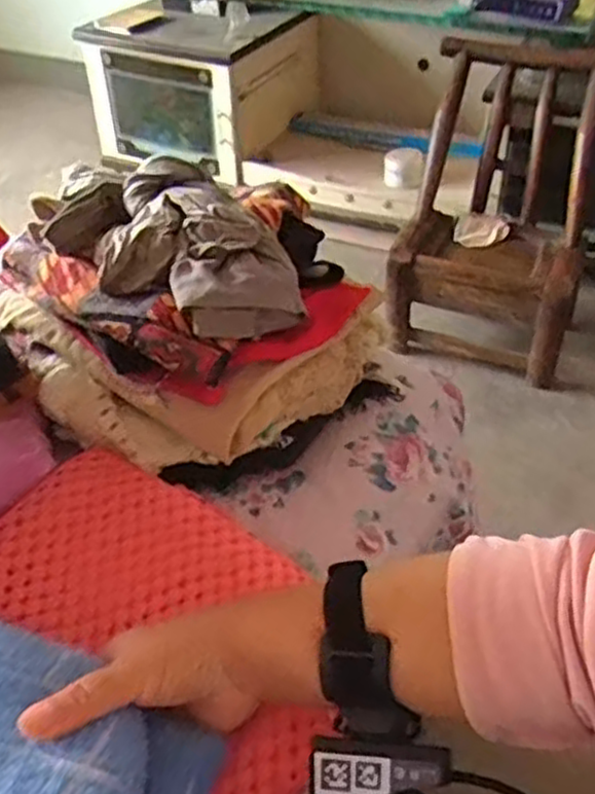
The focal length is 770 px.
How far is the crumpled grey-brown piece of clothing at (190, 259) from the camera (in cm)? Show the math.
Opposite edges: (59, 198), (306, 312)
True size ≈ 20.5 cm
Size in pixels = sqrt((306 - 59)^2 + (312 - 198)^2) = 272 px
Distance from the camera = focal length * true size / size in pixels = 770 * 20.5 / 272 = 58.0 cm
